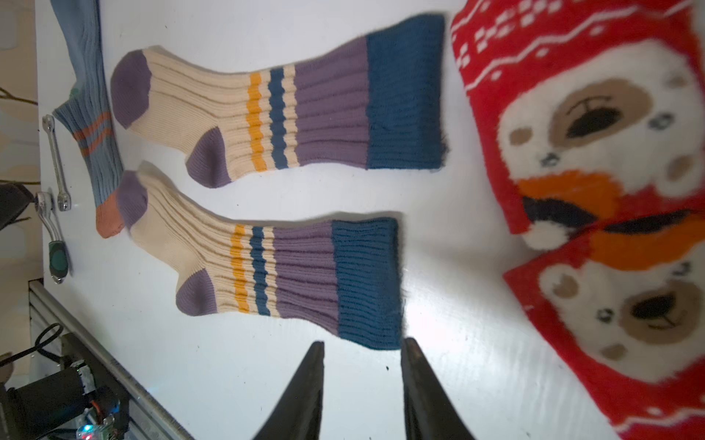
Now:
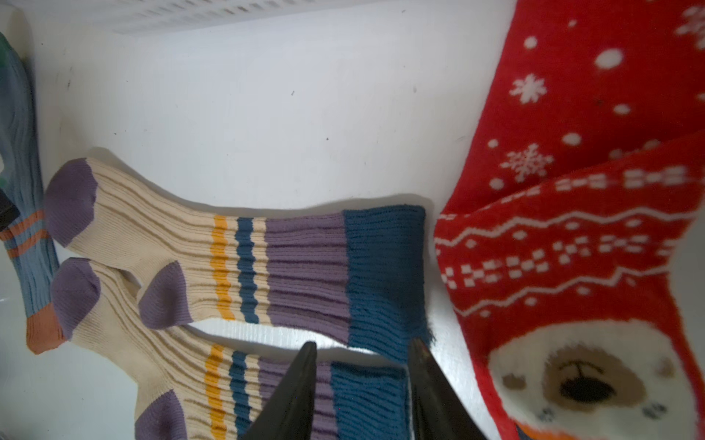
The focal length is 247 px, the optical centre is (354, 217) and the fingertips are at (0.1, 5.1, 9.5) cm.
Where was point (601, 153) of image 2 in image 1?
out of view
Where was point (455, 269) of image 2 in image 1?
[469, 42]
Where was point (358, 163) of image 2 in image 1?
out of view
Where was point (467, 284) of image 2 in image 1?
[479, 50]
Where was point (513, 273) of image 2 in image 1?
[524, 20]
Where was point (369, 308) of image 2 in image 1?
[387, 125]
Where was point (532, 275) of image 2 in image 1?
[544, 18]
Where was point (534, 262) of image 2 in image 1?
[546, 2]
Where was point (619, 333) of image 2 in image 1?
[631, 56]
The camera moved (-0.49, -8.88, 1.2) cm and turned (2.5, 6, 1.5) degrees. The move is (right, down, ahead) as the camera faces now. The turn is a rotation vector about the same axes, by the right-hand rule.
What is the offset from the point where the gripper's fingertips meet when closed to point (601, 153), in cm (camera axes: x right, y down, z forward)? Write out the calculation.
Match in image 1: out of view, so can't triangulate
Depth by eye: about 9.3 cm
Right of the camera: about 9.3 cm
Down from the camera: about -2.2 cm
From the fingertips = (right, down, depth) - fingertips = (9.3, -2.2, 9.3) - (0.1, 5.1, 9.5) = (9.2, -7.3, -0.2) cm
Between the fingers? no
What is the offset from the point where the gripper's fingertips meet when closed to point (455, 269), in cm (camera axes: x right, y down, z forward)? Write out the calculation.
Match in image 1: (469, 42)
Lens distortion: small
With the camera's turn undone = (469, 42) rotated by (-2.5, -6, -1.5) degrees = (432, 62)
Disparity in y = 62 - 269 = -207 px
Pixels from centre = 62 - 217 = -155 px
Depth = (focal length * move down - pixels from centre * move ahead) / disparity = (247 * (-8.88) - (-155) * 1.2) / (-207) = (-2193.36 - (-186)) / (-207) = -2007.36 / (-207) = 9.7 cm
Right of the camera = (x - centre x) * depth / focal length = (455 - 354) * 9.7 / 247 = 4.0 cm
Down from the camera = (y - centre y) * depth / focal length = (269 - 217) * 9.7 / 247 = 2.0 cm
From the fingertips = (right, down, depth) - fingertips = (4.0, 2.0, 9.7) - (0.1, 5.1, 9.5) = (3.9, -3.1, 0.2) cm
Between the fingers? no
